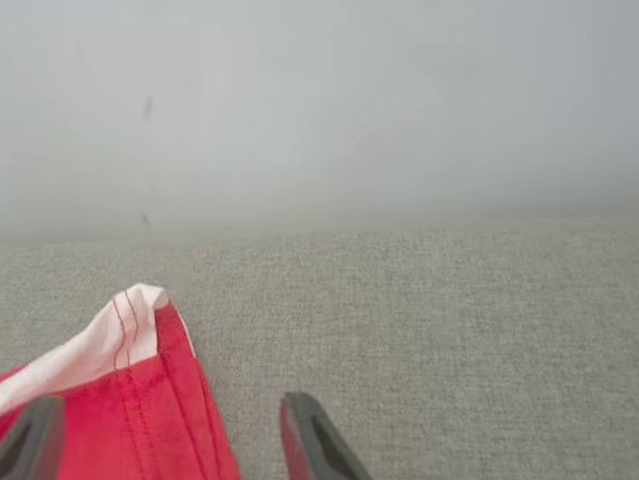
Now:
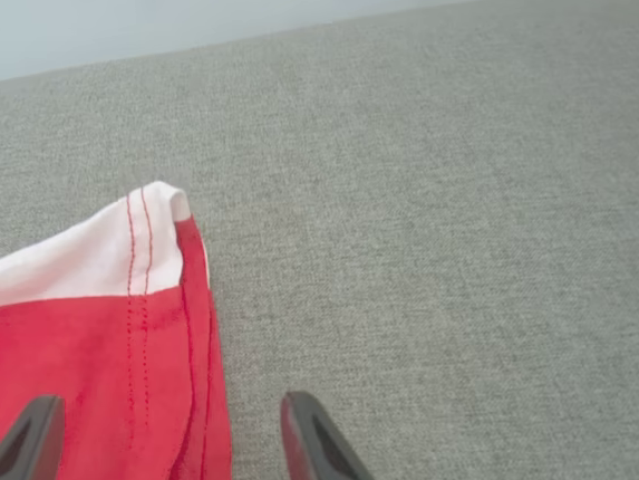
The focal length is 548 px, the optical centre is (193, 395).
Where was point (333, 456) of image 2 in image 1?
on the gripper
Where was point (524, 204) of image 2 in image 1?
out of view
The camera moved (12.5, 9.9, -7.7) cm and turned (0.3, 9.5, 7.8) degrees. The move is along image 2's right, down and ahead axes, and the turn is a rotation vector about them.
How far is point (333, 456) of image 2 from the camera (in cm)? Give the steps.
Match in image 1: it moves with the camera, so can't triangulate
Estimated depth ≈ 9.7 cm
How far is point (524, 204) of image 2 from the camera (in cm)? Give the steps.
Match in image 1: out of view, so can't triangulate
Estimated depth ≈ 20.0 cm
